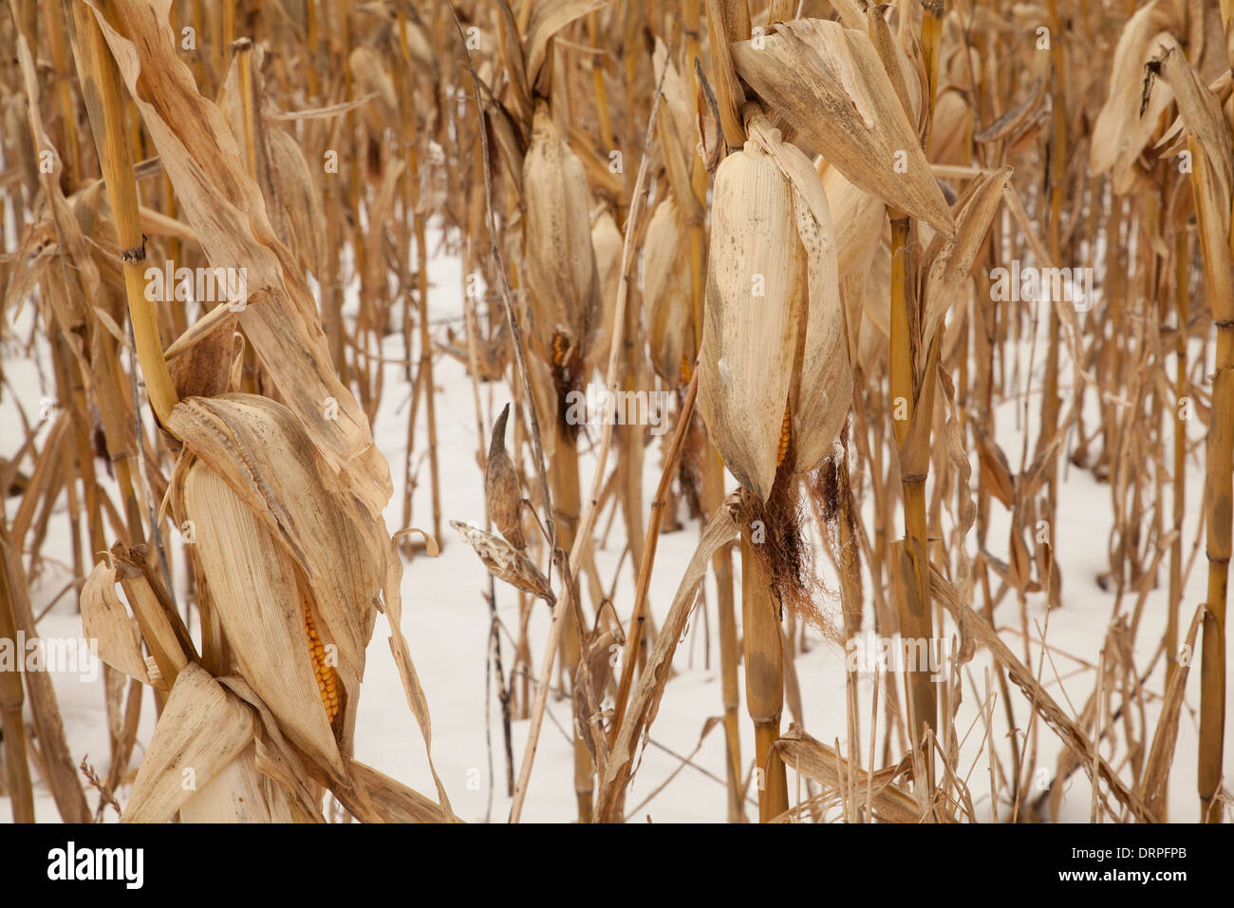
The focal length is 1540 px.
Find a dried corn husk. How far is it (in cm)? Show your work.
Pixel: (773, 321)
Endpoints: (757, 118), (765, 500)
Size in the image = sqrt((765 - 757)^2 + (500 - 118)^2) = 382 px
Real size ≈ 23.0 cm
Depth = focal length * real size / size in the image = 1540 * 23.0 / 382 = 92.7 cm
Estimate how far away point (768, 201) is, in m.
0.913
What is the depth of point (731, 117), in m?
0.952
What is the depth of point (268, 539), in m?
0.907
